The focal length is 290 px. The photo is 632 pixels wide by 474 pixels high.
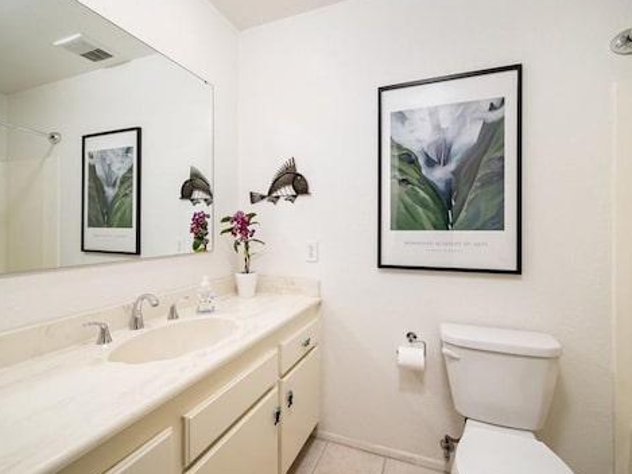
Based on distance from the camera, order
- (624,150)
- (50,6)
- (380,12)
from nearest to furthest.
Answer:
(50,6)
(624,150)
(380,12)

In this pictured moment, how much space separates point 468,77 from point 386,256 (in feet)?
3.06

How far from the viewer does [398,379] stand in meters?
1.51

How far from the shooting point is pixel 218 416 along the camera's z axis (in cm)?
88

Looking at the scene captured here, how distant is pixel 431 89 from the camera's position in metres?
1.38

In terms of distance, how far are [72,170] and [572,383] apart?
2159mm

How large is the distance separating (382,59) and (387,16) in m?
0.22

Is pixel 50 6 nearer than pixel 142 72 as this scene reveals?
Yes

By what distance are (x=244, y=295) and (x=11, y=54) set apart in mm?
1287

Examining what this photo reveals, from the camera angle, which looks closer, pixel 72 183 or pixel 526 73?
pixel 72 183

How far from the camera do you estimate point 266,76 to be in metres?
1.73

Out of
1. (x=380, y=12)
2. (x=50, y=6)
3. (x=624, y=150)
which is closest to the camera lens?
(x=50, y=6)

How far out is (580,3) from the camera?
1190mm

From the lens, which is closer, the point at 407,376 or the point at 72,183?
the point at 72,183

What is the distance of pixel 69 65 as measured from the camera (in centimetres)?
101

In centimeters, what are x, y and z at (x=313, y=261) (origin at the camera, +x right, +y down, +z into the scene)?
(-2, 14, 166)

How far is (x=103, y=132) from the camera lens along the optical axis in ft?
3.65

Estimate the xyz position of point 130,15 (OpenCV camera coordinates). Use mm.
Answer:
(-767, -916, 1163)

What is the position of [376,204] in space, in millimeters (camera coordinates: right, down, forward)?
(316, -174, 1500)

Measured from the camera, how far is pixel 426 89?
4.56 feet

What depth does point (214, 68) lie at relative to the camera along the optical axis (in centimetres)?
161

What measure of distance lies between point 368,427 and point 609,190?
1.58 metres

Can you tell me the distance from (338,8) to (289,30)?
1.02 ft
